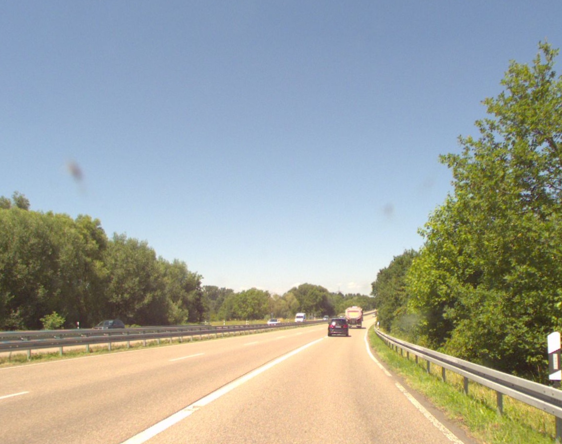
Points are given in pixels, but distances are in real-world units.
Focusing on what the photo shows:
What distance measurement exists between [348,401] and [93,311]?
58.5 m

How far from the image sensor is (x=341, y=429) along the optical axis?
242 inches

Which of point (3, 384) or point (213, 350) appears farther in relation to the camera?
point (213, 350)

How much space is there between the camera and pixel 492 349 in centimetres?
1477

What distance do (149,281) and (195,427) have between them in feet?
192

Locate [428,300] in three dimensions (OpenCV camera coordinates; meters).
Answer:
(6.04, 3.23, 19.86)

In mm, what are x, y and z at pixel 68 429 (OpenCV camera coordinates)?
(-2838, 2703, 5973)

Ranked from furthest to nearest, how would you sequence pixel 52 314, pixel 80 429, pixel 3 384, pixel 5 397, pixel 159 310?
pixel 159 310
pixel 52 314
pixel 3 384
pixel 5 397
pixel 80 429

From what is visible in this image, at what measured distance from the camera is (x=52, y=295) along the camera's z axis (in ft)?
159

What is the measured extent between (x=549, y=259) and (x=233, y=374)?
791cm

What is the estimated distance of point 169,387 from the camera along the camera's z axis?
9797 millimetres

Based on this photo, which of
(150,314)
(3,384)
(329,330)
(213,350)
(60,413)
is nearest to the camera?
(60,413)

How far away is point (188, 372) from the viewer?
12.8 m

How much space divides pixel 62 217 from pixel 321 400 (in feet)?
198

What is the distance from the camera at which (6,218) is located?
155 ft

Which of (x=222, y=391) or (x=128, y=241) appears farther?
(x=128, y=241)

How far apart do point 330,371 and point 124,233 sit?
58036 millimetres

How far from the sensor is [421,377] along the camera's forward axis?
35.8 ft

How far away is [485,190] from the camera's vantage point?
12472 mm

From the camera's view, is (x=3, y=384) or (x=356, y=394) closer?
(x=356, y=394)

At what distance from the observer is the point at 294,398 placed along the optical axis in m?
8.73

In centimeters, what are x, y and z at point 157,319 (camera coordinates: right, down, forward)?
(-1715, 1319, 6493)

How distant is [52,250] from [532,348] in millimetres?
45721
